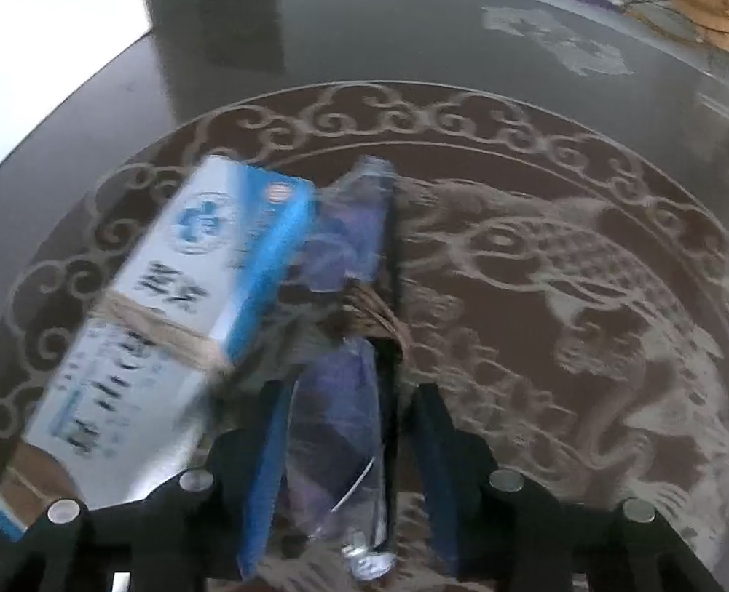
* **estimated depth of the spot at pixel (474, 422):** 131 millimeters.
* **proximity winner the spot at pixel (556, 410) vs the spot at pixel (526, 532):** The spot at pixel (526, 532).
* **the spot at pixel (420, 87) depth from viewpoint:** 218 millimeters.
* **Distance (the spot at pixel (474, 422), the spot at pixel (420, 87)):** 172 millimeters.
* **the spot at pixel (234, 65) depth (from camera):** 226 millimeters.
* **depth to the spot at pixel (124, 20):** 213 millimeters.
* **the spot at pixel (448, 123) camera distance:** 203 millimeters.
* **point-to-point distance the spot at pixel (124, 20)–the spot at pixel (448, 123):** 212 millimeters.
